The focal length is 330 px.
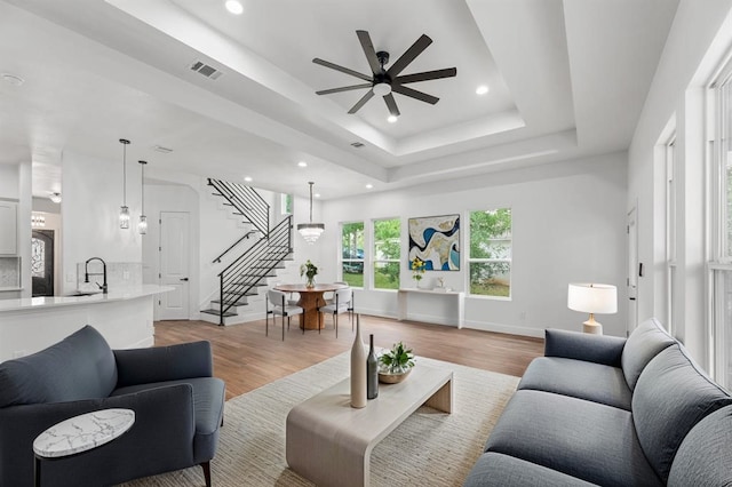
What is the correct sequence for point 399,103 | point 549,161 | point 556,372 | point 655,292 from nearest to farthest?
1. point 556,372
2. point 655,292
3. point 399,103
4. point 549,161

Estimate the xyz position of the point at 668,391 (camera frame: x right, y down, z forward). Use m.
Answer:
(1.32, 0.65, 1.46)

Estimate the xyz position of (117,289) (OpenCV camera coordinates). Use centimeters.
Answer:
(-356, 66, 478)

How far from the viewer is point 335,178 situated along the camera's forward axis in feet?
20.4

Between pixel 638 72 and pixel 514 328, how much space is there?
400 centimetres

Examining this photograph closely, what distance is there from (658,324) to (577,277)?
2.96 meters

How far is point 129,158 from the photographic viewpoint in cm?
492

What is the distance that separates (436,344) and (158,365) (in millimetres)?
3711

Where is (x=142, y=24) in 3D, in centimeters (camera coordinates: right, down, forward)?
(-160, -156, 239)

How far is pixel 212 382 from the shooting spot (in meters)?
2.34

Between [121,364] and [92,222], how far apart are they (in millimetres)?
3521

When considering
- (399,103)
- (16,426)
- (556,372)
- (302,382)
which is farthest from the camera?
(399,103)

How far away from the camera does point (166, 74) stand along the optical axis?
10.1 ft

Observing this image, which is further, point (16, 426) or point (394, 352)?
point (394, 352)

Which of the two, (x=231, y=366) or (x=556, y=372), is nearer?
(x=556, y=372)

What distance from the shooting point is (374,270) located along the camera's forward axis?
7723mm

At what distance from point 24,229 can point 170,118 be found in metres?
4.03

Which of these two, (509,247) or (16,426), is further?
(509,247)

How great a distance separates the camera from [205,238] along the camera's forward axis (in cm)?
716

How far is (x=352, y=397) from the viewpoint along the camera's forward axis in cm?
210

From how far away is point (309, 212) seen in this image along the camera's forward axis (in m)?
8.38

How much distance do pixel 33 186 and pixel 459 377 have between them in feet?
27.1

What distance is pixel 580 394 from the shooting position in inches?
82.6
